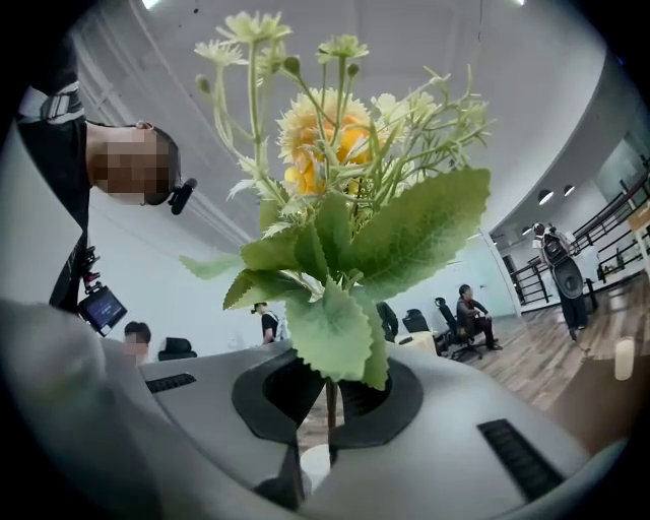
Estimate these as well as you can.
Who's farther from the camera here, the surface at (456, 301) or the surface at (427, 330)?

The surface at (456, 301).

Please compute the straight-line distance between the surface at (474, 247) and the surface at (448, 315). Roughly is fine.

6 feet.

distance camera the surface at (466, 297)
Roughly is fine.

7 feet.

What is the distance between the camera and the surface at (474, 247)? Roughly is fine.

9 feet.

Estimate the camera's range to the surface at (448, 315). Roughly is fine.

7 feet.

